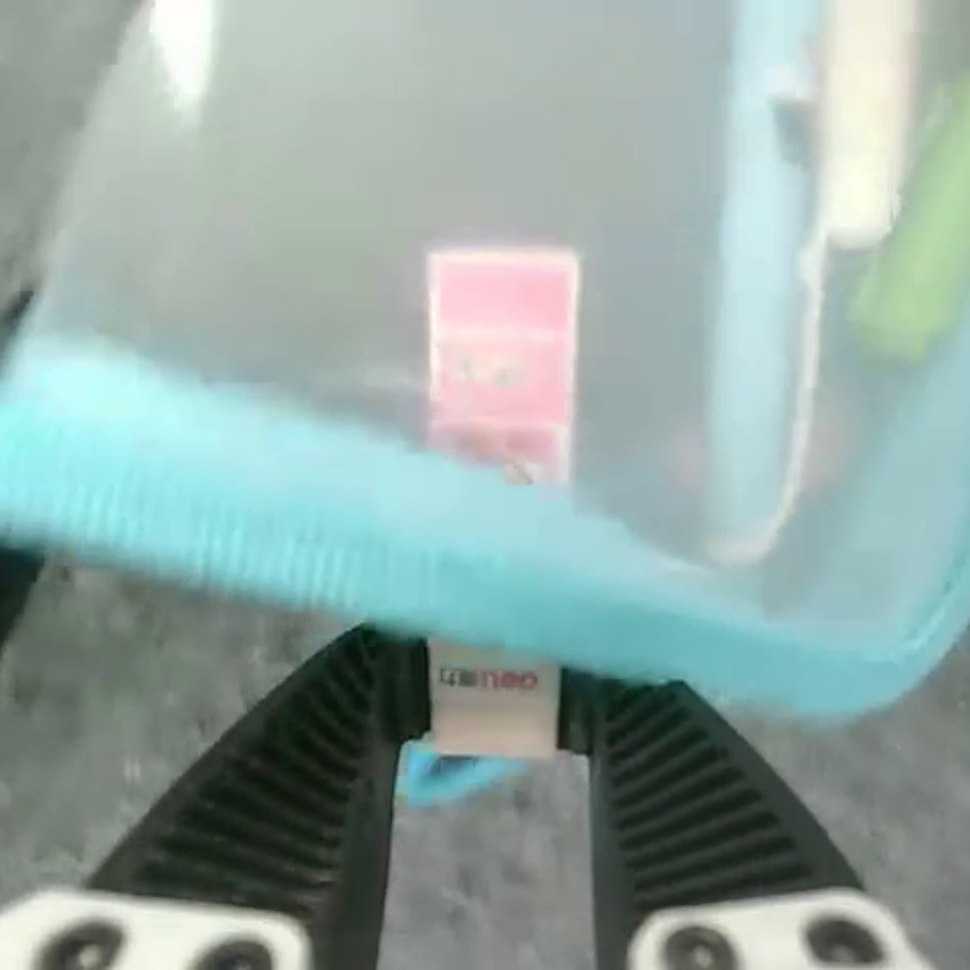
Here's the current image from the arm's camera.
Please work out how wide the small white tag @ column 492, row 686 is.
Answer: Around 1.7 cm, I'd say.
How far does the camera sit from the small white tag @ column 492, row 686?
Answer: Maybe 12.1 cm.
